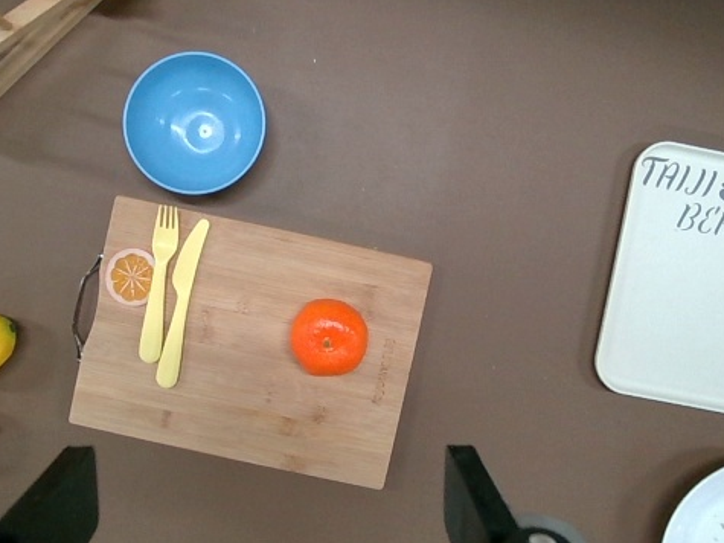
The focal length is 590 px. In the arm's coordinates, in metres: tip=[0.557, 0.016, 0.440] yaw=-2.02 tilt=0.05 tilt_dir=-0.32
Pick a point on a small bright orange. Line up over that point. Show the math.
Small bright orange: pixel (329, 334)
Spot straight below the gripper: (303, 278)
Offset right in the image ≈ 0.025 m
Offset up in the image ≈ -0.046 m
Image right, in the arm's axes = (cos(yaw), sin(yaw)) = (cos(-2.02), sin(-2.02)) = (-0.434, -0.901)
Image up, in the arm's axes = (-sin(yaw), cos(yaw)) = (0.901, -0.434)
Move = offset right × image right + offset up × image up = 0.025 × (-0.434, -0.901) + (-0.046) × (0.901, -0.434) = (-0.052, -0.003) m
Goal = tip + move = (0.557, 0.016) + (-0.052, -0.003) = (0.505, 0.013) m
Length of the move = √((-0.052)² + (-0.003)²) = 0.052 m
Lined up already (within 0.02 m)? 0.052 ≥ 0.02, so no
